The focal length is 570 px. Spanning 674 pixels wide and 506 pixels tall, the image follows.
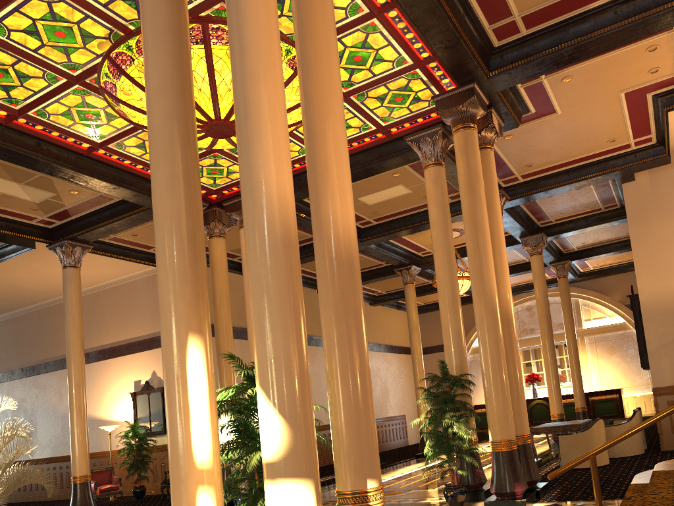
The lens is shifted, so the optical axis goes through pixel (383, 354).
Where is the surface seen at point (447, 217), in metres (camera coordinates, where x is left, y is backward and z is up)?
(-1.03, -9.21, 2.22)

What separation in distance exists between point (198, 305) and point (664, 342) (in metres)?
11.0

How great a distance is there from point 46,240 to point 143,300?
4235mm

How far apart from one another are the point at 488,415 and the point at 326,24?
514cm

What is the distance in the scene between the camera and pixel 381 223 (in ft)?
46.9

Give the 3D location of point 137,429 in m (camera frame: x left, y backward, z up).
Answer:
(6.48, -15.22, -1.97)

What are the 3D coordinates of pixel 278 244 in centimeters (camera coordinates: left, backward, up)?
(67, -365, 70)

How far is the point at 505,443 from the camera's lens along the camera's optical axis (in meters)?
7.69

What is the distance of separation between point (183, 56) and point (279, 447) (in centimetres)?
303

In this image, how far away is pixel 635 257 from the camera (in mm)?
12547

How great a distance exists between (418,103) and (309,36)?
470 centimetres

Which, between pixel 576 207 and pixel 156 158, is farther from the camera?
pixel 576 207

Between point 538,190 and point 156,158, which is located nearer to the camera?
point 156,158

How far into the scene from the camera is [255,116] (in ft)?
12.2

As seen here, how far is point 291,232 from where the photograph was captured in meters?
3.73

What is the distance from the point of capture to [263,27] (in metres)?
3.82

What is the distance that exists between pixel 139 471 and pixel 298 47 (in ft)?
42.8

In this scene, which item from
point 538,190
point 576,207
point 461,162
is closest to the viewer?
point 461,162

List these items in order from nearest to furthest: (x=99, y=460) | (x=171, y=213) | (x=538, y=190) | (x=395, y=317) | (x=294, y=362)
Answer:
(x=294, y=362), (x=171, y=213), (x=538, y=190), (x=99, y=460), (x=395, y=317)

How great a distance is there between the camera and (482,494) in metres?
8.53

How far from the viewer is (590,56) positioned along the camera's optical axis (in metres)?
7.71

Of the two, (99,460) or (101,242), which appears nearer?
(101,242)

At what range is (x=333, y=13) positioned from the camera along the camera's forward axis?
4712 millimetres
